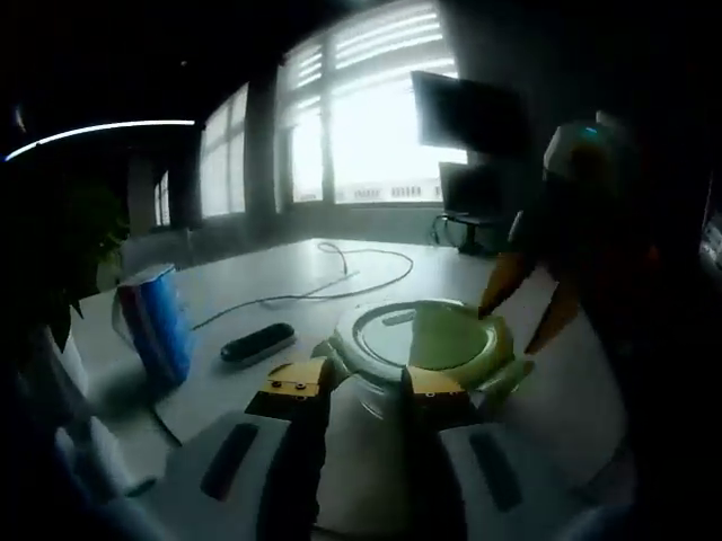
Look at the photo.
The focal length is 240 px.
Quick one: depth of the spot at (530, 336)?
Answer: 29.2 cm
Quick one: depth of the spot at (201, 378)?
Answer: 21.8 cm
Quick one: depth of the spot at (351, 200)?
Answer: 182.0 cm
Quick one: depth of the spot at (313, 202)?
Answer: 202.8 cm
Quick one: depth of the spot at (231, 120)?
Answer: 257.6 cm
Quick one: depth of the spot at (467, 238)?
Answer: 111.1 cm
